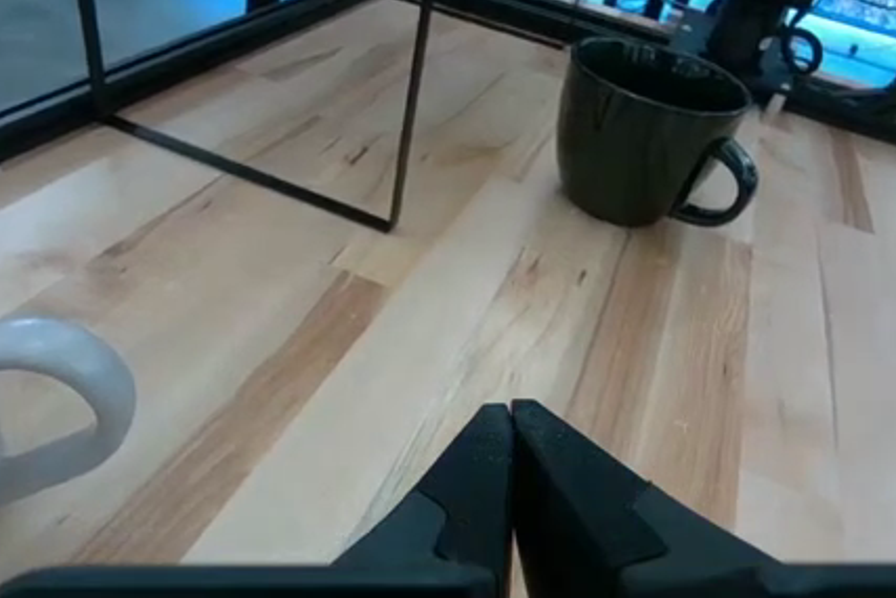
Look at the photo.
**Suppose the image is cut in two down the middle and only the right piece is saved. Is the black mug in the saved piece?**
Yes.

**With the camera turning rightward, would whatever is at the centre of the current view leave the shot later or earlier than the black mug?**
Earlier.

